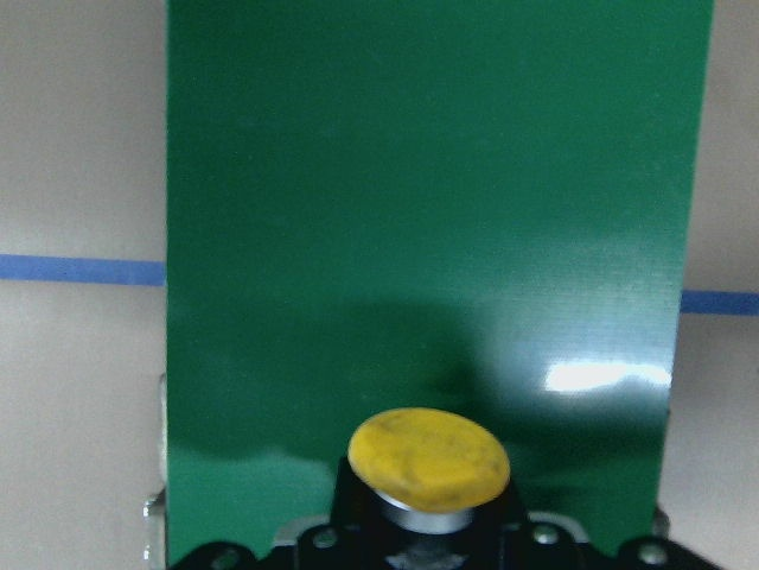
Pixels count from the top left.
### In the wrist image, what vertical offset does the yellow-capped button have from the end effector's pointing axis?
up 1.8cm

